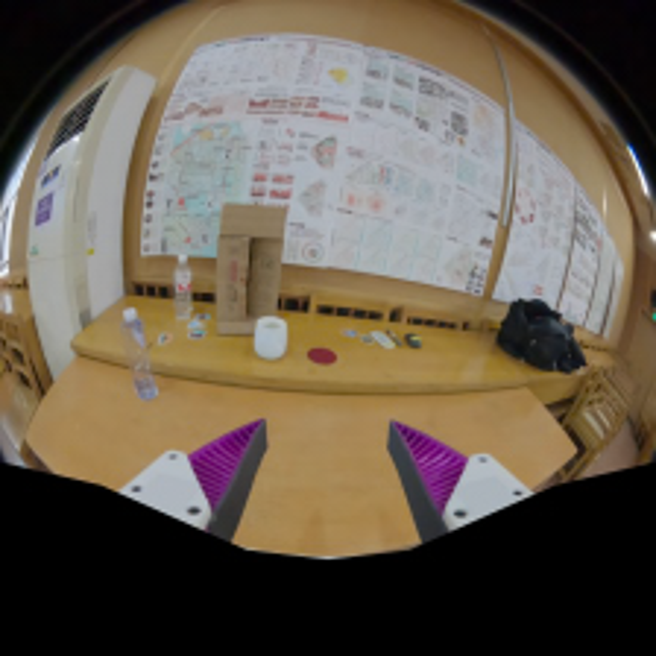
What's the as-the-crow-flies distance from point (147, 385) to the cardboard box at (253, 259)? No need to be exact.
~53 cm.

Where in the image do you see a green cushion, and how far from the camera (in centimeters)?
Not in view.

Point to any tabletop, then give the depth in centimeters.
(323, 484), 43 cm

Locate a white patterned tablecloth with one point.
Can't see any white patterned tablecloth.

